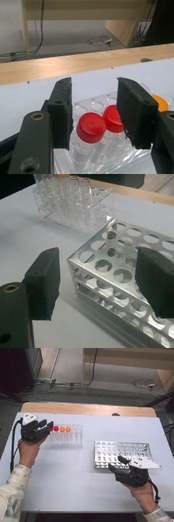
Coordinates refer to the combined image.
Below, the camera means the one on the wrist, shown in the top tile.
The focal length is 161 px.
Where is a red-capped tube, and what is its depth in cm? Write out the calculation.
Location: (91, 128)
Edge pixels: (85, 141), (97, 113)
Apparent size = sqrt((97 - 85)^2 + (141 - 113)^2) = 30 px
Real size ≈ 2.3 cm
Depth = focal length * real size / apparent size = 161 * 2.3 / 30 = 12.3 cm
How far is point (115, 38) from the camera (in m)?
2.11
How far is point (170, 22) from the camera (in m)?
1.25
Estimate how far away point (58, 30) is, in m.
2.08
